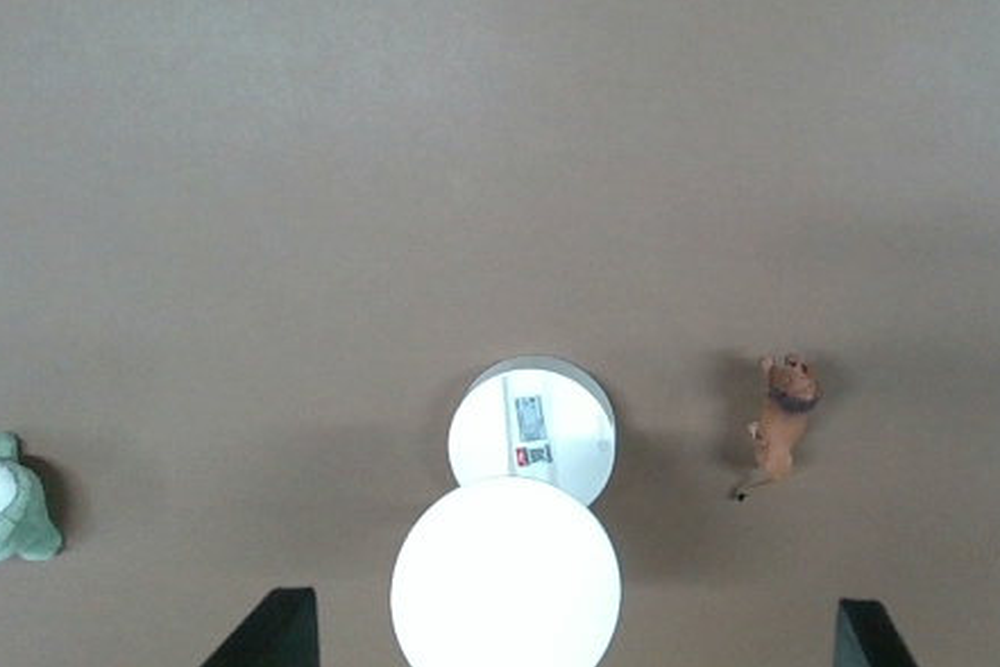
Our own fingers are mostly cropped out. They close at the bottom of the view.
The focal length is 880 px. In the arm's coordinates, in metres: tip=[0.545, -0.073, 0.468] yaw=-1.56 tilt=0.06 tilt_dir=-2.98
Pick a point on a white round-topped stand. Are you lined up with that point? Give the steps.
White round-topped stand: pixel (504, 595)
Where the gripper would land: (612, 304)
Error right in the image ≈ -0.054 m
Error up in the image ≈ -0.117 m
Image right, in the arm's axes = (cos(yaw), sin(yaw)) = (cos(-1.56), sin(-1.56)) = (0.011, -1.000)
Image up, in the arm's axes = (-sin(yaw), cos(yaw)) = (1.000, 0.011)
Move = error right × image right + error up × image up = -0.054 × (0.011, -1.000) + (-0.117) × (1.000, 0.011) = (-0.118, 0.053) m
Goal = tip + move = (0.545, -0.073) + (-0.118, 0.053) = (0.427, -0.020) m
Distance to move = √((-0.118)² + 0.053²) = 0.129 m
Lined up (within 0.02 m)? 0.129 ≥ 0.02, so no
